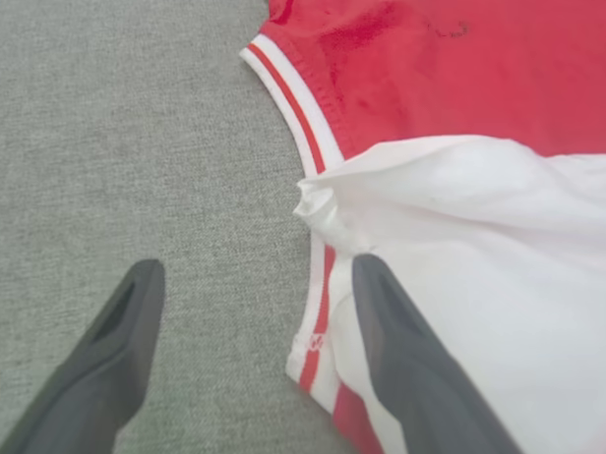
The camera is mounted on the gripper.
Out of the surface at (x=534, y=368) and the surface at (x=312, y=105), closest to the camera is the surface at (x=534, y=368).
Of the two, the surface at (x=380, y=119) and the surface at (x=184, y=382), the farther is the surface at (x=380, y=119).
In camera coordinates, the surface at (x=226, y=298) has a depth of 150 millimetres.
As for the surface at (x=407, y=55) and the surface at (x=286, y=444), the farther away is the surface at (x=407, y=55).
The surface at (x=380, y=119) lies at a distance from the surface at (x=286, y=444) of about 124 millimetres.
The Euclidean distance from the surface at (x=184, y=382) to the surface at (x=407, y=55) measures 156 millimetres.
